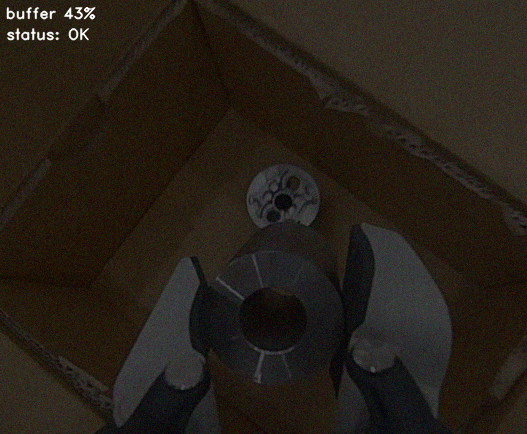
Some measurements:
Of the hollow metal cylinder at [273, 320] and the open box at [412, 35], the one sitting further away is the open box.
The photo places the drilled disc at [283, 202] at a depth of thirty-six centimetres.
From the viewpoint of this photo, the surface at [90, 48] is twenty-six centimetres away.
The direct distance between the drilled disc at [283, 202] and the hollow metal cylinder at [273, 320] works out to twenty-five centimetres.
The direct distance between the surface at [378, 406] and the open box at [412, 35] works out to twenty-three centimetres.
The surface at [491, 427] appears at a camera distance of twenty-two centimetres.
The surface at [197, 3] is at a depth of twenty-nine centimetres.
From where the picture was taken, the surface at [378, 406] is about eight centimetres away.
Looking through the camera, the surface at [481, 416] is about twenty-three centimetres away.
